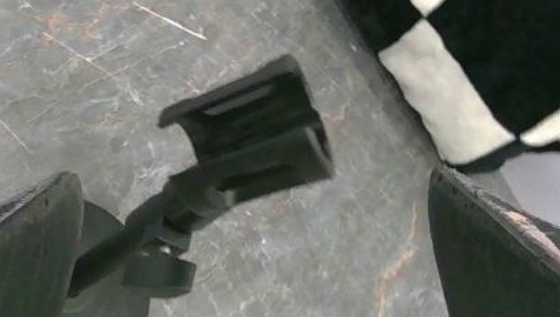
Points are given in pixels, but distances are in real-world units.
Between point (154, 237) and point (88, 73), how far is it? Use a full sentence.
Measured in 3D, the distance from point (88, 73) to point (154, 237) is 223 millimeters.

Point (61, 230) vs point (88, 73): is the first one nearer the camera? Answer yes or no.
yes

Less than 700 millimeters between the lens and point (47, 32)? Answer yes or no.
yes

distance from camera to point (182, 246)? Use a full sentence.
Point (182, 246) is at a depth of 242 millimeters.

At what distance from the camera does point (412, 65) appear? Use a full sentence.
Point (412, 65) sits 607 millimeters from the camera.

